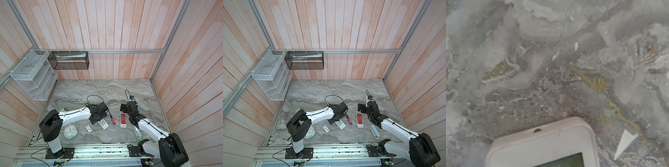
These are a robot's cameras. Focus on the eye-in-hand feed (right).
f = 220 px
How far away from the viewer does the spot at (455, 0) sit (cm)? The spot at (455, 0) sits about 10.5 cm away.
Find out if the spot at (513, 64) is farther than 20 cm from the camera no
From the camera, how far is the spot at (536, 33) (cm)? Depth: 11.3 cm.
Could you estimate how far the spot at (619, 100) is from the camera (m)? Estimated at 0.127 m.
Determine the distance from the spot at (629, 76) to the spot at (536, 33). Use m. Roughly 0.056 m in a straight line.
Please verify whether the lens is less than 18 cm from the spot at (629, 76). yes
